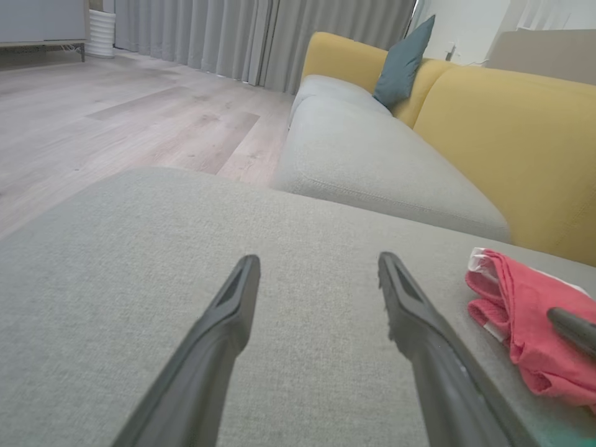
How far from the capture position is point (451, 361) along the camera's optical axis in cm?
6.2

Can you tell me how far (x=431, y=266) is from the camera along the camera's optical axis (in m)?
0.347

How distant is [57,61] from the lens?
2.325 m

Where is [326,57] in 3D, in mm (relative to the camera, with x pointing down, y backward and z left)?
(-1422, -2632, -250)

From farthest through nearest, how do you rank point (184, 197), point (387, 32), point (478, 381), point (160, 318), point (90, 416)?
point (387, 32), point (184, 197), point (160, 318), point (90, 416), point (478, 381)

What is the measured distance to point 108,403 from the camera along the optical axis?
17.1 cm

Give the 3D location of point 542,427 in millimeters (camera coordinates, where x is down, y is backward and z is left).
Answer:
(151, -199, -181)

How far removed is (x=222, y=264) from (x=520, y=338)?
0.836 ft

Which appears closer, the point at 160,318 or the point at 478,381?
the point at 478,381

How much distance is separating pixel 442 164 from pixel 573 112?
0.340 meters

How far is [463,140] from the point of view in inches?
41.76

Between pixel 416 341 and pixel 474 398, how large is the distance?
0.020m

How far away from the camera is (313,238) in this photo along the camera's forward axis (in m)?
0.348

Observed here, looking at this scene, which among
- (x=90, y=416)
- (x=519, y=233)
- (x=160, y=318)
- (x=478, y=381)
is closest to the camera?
(x=478, y=381)

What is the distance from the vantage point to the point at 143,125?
1.602 meters

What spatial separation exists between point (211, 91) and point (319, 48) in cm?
98.9

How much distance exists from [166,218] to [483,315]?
33.3 cm

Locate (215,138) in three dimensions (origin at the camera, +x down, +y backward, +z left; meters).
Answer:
(-0.455, -1.682, 0.443)

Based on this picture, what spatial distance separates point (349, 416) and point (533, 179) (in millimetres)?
780

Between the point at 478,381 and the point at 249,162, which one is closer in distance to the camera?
the point at 478,381

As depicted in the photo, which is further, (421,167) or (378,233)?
(421,167)

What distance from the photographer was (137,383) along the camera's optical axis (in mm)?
182

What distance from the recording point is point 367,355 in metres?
0.226
